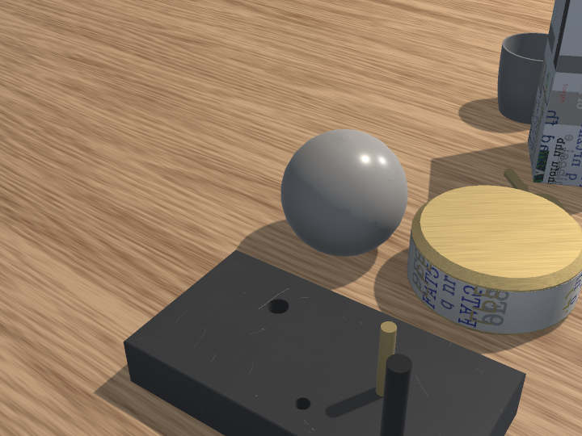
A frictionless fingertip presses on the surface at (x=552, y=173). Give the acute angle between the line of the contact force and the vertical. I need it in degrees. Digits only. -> 90
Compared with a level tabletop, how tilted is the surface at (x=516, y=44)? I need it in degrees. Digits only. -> 90
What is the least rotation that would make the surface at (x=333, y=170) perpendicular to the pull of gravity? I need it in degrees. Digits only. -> 37
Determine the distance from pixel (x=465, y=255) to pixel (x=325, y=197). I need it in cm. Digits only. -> 7
